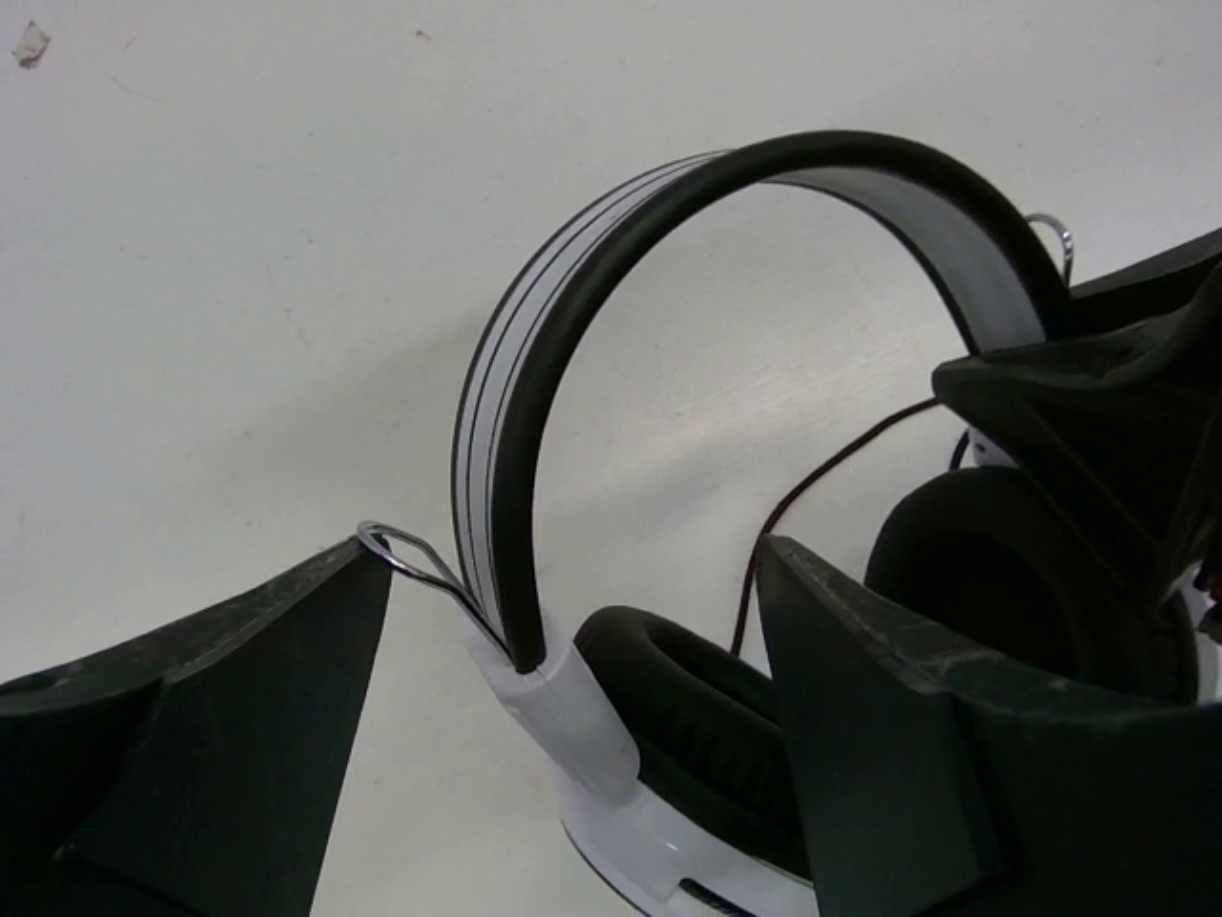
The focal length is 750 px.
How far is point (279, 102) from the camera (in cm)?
45.7
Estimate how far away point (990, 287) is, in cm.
18.5
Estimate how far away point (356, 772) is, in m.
0.41
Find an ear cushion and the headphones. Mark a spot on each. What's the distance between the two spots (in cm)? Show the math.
Ear cushion: pixel (974, 553), depth ≈ 22.1 cm
Headphones: pixel (655, 725), depth ≈ 16.9 cm
Difference in the image plane ≈ 10.4 cm
Depth difference = 22.1 − 16.9 = 5.2 cm
Distance = √(difference in the image plane² + depth difference²) = √(10.4² + 5.2²) = 11.6 cm
